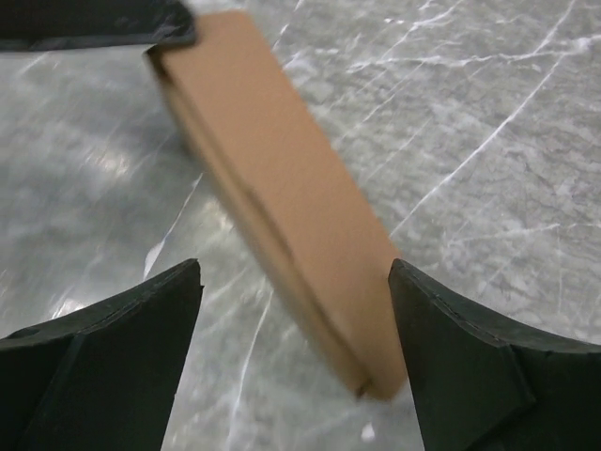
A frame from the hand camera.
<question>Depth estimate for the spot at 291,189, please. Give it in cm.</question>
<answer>14.7 cm</answer>
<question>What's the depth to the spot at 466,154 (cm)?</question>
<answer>28.2 cm</answer>
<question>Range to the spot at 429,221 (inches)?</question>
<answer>10.5 in</answer>
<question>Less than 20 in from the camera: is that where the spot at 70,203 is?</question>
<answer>Yes</answer>
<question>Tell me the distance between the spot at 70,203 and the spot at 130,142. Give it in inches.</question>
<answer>2.2 in</answer>
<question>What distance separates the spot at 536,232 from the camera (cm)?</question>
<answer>27.7 cm</answer>
